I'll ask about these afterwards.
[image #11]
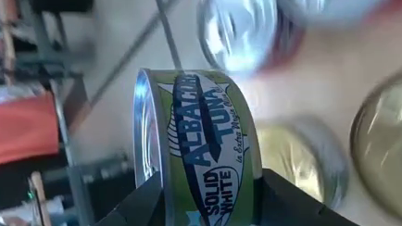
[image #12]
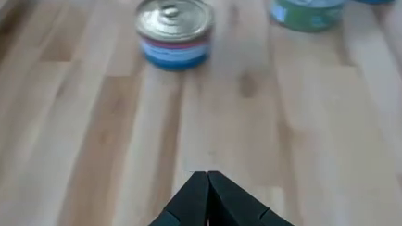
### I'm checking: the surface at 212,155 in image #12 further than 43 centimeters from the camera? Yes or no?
No.

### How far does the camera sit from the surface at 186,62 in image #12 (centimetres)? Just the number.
31.6

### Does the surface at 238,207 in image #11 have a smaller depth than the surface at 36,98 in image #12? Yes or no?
Yes.

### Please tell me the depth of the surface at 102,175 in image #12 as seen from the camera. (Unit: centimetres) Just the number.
24.5

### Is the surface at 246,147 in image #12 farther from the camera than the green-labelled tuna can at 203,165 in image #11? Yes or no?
Yes.

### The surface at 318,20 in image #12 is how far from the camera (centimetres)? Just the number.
35.2

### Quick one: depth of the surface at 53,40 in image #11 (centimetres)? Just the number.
325.2

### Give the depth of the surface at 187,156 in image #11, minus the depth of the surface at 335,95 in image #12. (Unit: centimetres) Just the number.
-21.5

